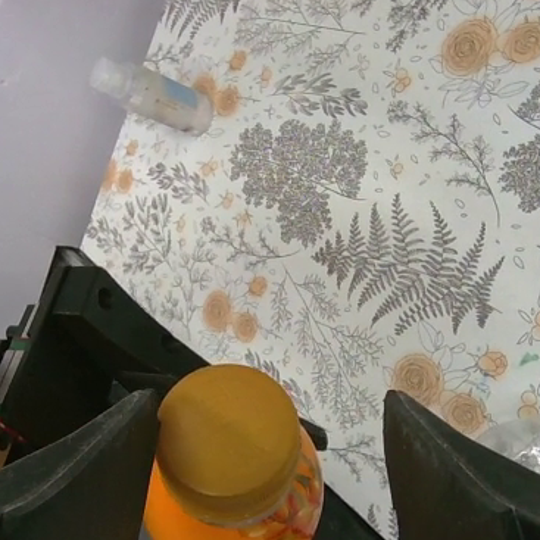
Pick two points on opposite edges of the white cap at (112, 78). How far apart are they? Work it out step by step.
Actual span: about 3.5 cm
Edge pixels: (91, 72), (131, 84)
Apparent span = sqrt((131 - 91)^2 + (84 - 72)^2) = 42 px
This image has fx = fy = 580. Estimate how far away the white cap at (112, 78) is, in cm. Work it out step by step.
Depth = focal length * actual span / apparent span = 580 * 3.5 / 42 = 48.3 cm
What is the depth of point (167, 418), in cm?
15.5
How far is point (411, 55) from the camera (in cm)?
43.0
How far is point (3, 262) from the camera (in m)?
0.70
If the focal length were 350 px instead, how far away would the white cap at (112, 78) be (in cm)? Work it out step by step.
Depth = focal length * actual span / apparent span = 350 * 3.5 / 42 = 29.2 cm
